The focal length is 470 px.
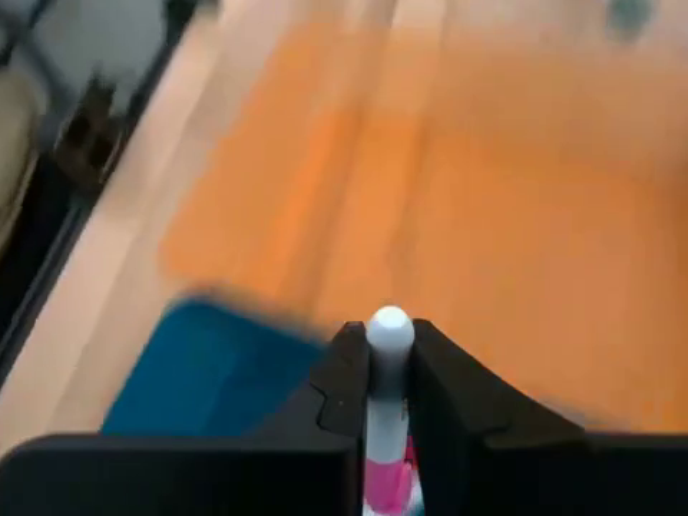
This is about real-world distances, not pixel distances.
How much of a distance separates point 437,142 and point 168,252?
0.185 m

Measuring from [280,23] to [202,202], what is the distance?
22.1 centimetres

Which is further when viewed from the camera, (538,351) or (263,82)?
(263,82)

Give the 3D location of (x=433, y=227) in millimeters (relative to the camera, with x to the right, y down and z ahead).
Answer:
(54, -19, 282)

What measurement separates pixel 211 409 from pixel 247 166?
14.3cm

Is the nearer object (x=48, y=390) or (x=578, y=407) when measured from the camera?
(x=578, y=407)

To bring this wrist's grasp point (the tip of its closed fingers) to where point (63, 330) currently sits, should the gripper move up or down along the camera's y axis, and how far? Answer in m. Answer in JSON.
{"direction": "down", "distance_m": 0.028}

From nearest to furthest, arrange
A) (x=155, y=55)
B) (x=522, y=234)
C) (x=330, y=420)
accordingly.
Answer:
(x=330, y=420)
(x=522, y=234)
(x=155, y=55)

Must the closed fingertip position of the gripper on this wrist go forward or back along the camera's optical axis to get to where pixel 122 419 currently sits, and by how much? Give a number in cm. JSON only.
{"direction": "forward", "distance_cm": 8.6}

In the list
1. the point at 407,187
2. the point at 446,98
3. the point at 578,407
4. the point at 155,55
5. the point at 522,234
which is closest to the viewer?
the point at 578,407

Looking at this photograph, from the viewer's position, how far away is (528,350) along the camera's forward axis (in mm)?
242

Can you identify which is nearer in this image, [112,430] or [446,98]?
[112,430]

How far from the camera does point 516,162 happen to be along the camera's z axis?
29.3cm

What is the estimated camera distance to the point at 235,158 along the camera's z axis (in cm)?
26.7

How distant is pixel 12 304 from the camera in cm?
50.7

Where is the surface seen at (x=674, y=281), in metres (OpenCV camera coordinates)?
(0.174, 0.012, 0.245)

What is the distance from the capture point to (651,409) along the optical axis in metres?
0.220

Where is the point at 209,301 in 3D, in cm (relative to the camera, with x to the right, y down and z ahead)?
(-6.3, 2.0, 21.5)

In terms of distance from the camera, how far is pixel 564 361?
0.775ft

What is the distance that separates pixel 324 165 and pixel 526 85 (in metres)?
0.144

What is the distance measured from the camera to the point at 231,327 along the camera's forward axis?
0.240 meters

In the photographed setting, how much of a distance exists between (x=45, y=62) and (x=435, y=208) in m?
0.774

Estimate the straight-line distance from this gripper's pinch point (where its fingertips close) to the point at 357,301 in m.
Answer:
0.160

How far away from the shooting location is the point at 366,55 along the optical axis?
34.6cm

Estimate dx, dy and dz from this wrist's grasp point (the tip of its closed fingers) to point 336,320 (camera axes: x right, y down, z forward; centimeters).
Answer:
(-1.3, 1.7, 15.7)

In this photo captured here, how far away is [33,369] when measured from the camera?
0.289m

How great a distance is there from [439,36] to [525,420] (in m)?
0.341
